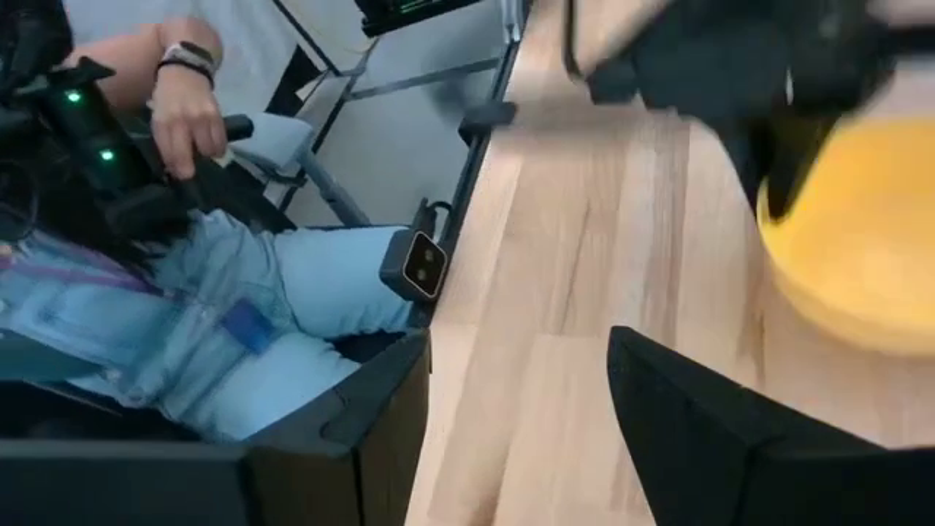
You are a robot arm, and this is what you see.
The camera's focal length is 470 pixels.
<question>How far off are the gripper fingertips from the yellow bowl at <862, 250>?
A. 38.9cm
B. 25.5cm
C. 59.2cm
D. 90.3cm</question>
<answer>B</answer>
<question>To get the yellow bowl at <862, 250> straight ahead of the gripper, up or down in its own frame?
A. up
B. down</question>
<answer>B</answer>
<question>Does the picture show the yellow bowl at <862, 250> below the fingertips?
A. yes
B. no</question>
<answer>B</answer>
